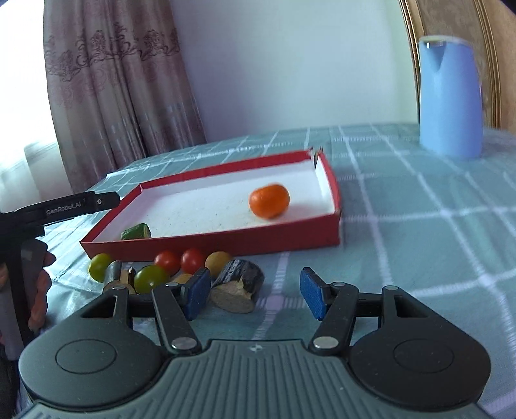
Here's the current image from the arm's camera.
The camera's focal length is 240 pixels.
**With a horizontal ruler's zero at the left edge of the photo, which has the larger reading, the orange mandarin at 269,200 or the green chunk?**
the orange mandarin

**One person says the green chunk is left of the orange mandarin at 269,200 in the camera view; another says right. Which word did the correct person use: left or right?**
left

